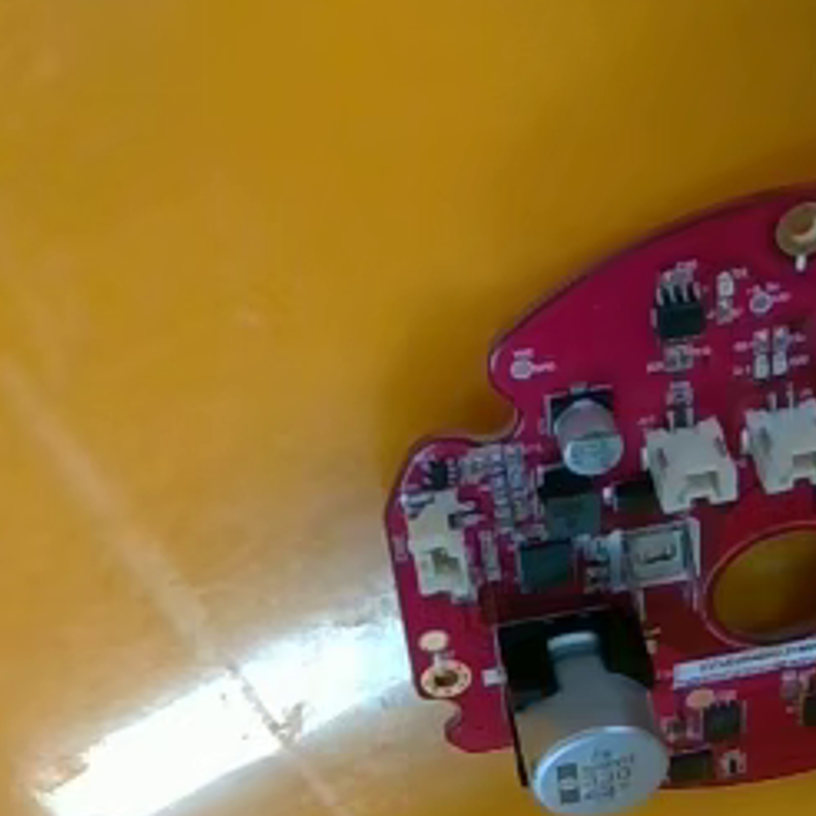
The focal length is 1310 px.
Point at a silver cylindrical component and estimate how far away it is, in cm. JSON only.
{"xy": [592, 744], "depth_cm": 14.0}
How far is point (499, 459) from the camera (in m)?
0.139
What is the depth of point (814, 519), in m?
0.149
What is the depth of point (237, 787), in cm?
16.8
